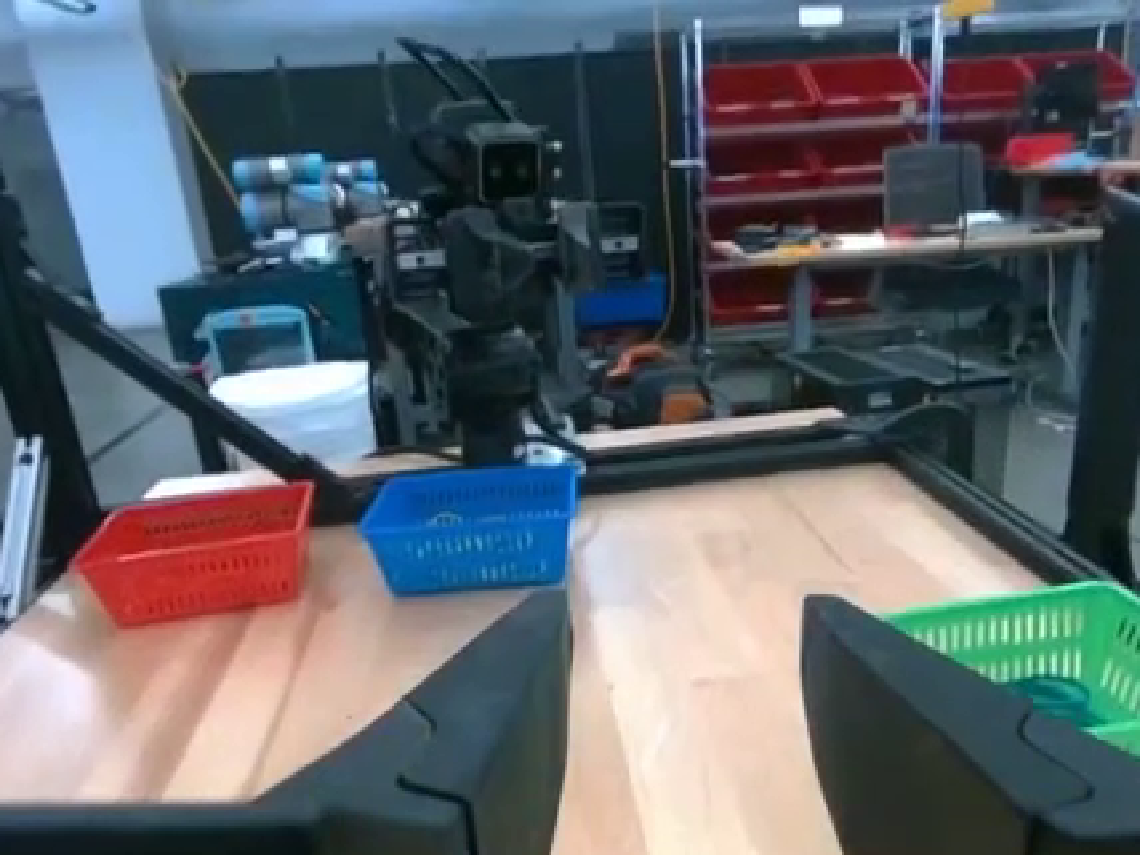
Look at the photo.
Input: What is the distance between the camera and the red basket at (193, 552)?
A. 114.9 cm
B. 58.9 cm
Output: B
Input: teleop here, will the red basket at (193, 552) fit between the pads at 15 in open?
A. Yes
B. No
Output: A
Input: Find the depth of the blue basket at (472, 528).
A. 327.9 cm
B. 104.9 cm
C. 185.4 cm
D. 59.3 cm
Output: D
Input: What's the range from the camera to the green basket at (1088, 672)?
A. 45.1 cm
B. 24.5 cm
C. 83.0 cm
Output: A
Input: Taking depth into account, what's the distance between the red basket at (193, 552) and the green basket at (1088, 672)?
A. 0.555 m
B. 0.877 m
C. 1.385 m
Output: A
